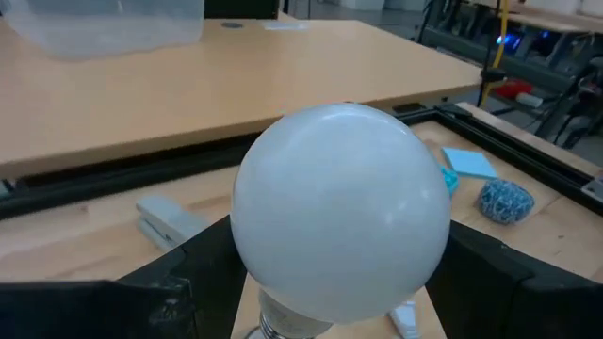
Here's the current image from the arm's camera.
1. What's the spatial distance between the small patterned ball @ (507, 201) and the lightbulb @ (340, 216)? Use inches. Answer in JSON.
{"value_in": 16.3}
2. How far from the camera would you say the lightbulb is? Use inches. Answer in JSON.
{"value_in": 2.7}
3. Where along the depth axis is the small patterned ball @ (507, 201), counting from the camera? Use inches. Answer in JSON.
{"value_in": 15.4}
4. The lightbulb: how wide? Use inches. Answer in JSON.
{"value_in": 2.2}
